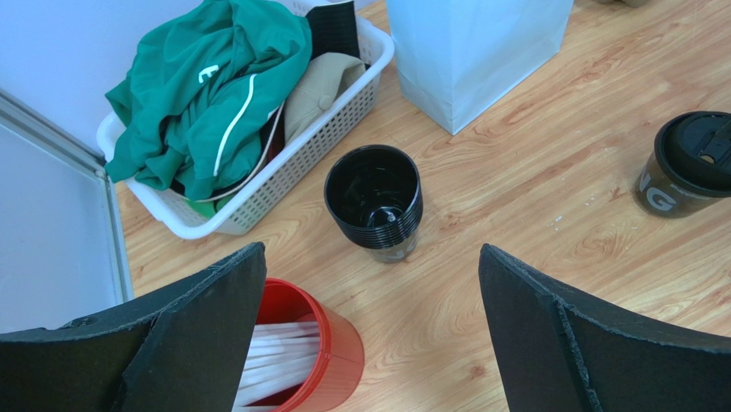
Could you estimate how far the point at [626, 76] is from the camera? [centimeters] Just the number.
50.5

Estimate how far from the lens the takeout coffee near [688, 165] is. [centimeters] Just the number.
33.7

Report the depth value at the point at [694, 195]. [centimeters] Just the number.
34.6

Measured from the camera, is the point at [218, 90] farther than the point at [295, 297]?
yes

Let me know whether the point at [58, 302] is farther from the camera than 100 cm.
no

